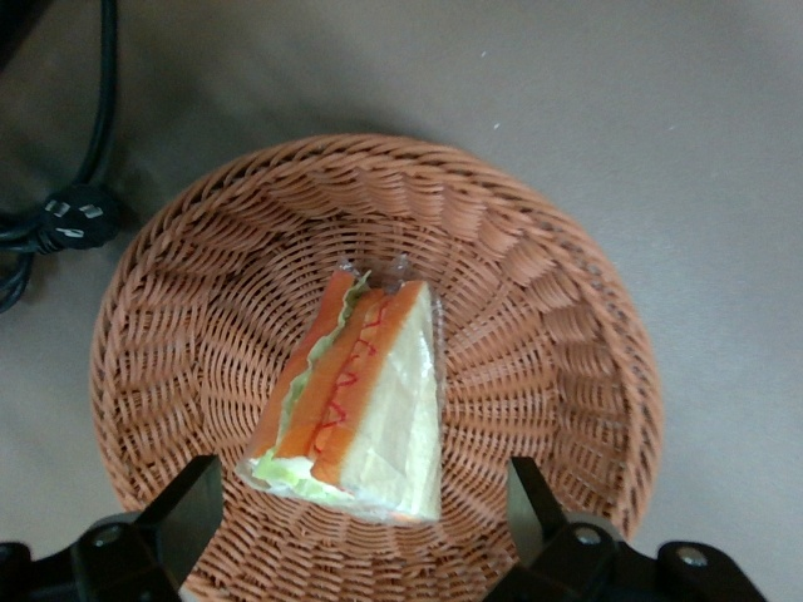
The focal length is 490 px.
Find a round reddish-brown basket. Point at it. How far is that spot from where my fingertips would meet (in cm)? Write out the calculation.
Where the fingertips would meet: pixel (368, 463), depth ≈ 16.3 cm
Round reddish-brown basket: pixel (213, 294), depth ≈ 28.1 cm
Forward = object depth − fingertip depth = 28.1 − 16.3 = 11.8 cm
Right of the fingertips ≈ -9.8 cm
Down from the fingertips ≈ -6.0 cm
Distance = √(forward² + right² + down²) = √(11.8² + (-9.8)² + (-6.0)²) = 16.5 cm
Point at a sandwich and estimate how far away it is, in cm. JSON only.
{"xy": [346, 433], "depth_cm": 17.2}
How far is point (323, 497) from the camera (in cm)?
17.8
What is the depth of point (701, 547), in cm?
9.7
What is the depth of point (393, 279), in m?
0.260
